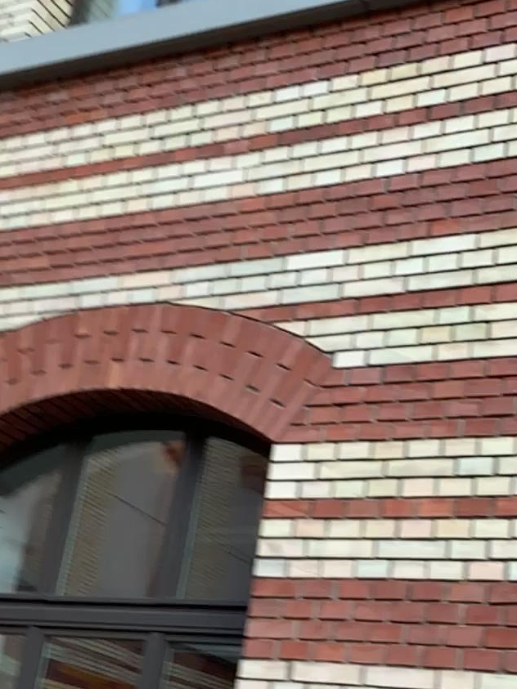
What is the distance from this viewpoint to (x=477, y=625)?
3990mm

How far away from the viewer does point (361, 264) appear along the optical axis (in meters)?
4.79

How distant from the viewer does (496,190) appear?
4.64 metres

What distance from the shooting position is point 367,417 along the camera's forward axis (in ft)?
14.7

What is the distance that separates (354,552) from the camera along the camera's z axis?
4.30 metres

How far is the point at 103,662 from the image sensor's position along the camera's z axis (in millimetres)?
4917

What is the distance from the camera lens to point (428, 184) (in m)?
4.81

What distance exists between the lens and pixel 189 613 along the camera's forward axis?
475 centimetres
